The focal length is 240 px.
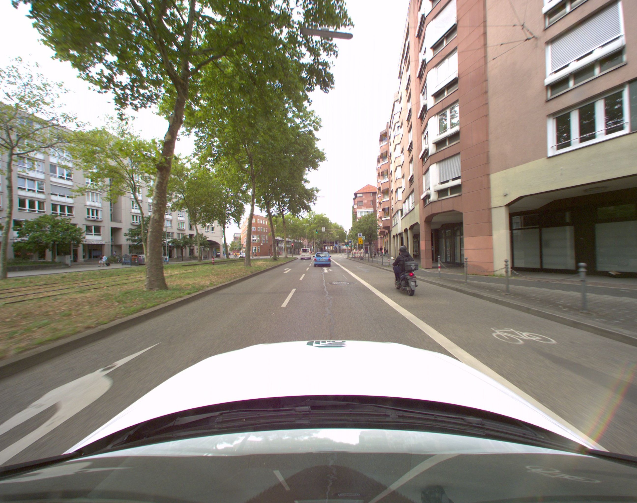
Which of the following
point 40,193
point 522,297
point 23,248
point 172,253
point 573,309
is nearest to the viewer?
point 573,309

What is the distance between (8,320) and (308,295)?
22.1 ft

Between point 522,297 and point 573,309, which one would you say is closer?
point 573,309

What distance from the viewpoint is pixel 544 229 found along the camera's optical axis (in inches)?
449

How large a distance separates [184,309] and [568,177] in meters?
13.3

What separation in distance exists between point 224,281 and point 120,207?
47020 mm

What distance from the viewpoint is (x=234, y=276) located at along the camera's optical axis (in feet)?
40.0

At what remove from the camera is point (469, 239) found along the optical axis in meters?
11.9

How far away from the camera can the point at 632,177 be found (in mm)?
7660

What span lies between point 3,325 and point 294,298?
5.96m

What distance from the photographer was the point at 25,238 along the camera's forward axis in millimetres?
31107

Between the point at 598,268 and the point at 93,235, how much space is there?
56844 millimetres

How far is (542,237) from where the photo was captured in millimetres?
11441

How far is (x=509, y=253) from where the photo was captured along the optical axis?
12.9 m

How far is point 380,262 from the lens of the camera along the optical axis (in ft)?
78.0

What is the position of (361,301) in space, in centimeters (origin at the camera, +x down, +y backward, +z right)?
(150, -708, 115)

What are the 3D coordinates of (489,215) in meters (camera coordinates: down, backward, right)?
(-1.58, -10.95, 7.66)

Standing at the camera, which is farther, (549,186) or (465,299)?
(549,186)

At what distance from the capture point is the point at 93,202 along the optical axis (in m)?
38.6

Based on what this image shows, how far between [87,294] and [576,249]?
742 inches

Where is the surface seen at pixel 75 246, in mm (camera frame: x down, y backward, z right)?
(-632, -38377, -39884)

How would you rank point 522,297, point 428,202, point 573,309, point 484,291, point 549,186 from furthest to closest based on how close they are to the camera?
point 428,202
point 549,186
point 484,291
point 522,297
point 573,309
